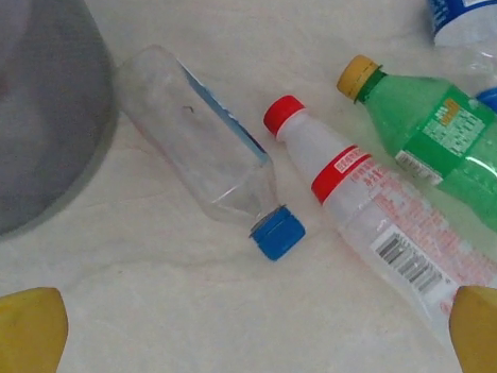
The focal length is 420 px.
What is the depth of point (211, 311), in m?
0.28
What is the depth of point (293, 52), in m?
0.34
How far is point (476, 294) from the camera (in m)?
0.08
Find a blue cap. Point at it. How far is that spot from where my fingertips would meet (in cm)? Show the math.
Where the fingertips would meet: at (257, 311), depth ≈ 9.3 cm
Blue cap: at (278, 233), depth ≈ 25.5 cm
Ahead = object depth - fingertip depth = 25.5 - 9.3 = 16.2 cm
Right of the fingertips ≈ 1.4 cm
Down from the fingertips ≈ 1.4 cm
Straight-line distance = √(ahead² + right² + down²) = √(16.2² + 1.4² + 1.4²) = 16.3 cm
